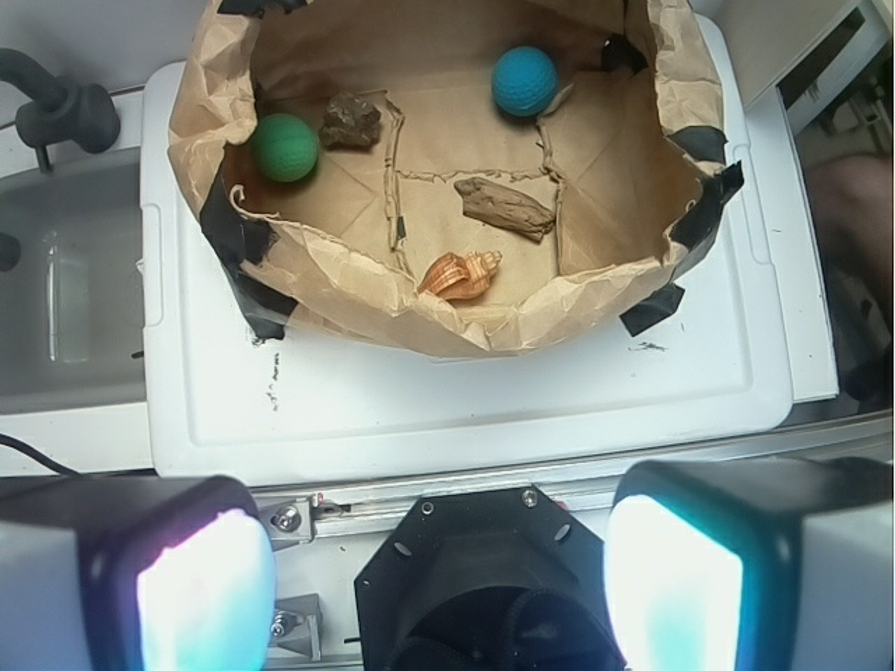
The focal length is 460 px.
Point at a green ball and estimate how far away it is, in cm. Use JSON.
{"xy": [284, 150], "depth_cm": 27.5}
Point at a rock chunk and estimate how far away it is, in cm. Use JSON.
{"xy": [348, 123], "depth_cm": 28.0}
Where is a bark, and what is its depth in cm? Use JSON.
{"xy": [506, 206], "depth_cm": 29.3}
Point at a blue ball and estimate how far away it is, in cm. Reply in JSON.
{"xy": [525, 81], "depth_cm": 27.3}
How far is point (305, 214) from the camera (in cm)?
30.1
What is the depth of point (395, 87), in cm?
30.9
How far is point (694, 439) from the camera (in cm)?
28.5
